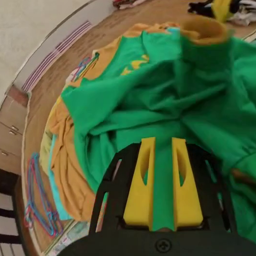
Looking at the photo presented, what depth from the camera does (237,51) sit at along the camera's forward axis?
0.714ft

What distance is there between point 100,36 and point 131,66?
3.105 feet

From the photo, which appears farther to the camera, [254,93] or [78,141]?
[78,141]

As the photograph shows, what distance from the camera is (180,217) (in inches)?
2.16

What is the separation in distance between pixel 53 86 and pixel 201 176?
121.4 centimetres

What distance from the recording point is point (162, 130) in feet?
0.73

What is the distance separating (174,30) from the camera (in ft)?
1.31

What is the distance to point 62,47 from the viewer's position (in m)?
1.58

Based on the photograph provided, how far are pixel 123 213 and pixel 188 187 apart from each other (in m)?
0.04

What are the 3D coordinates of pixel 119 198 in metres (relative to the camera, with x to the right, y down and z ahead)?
(-0.007, 0.040, 0.072)

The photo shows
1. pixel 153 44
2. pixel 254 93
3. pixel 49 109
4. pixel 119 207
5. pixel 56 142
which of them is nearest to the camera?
pixel 119 207

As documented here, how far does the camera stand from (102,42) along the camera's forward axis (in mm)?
906

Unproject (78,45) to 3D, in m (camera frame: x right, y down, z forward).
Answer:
(-0.596, -0.899, 1.352)

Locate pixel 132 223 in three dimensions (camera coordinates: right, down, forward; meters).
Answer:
(-0.001, 0.048, 0.059)

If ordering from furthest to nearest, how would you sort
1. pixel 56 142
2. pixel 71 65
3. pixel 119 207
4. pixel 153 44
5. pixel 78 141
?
pixel 71 65
pixel 56 142
pixel 153 44
pixel 78 141
pixel 119 207

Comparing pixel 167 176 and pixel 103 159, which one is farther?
pixel 103 159

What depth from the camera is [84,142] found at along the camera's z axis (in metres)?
0.29

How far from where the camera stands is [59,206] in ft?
1.02

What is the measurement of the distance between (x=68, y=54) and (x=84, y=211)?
1.56 metres

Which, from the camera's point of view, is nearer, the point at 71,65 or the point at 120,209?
the point at 120,209

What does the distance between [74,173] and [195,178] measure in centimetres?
30.8

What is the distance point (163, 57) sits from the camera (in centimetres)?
30.5

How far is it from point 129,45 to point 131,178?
466mm
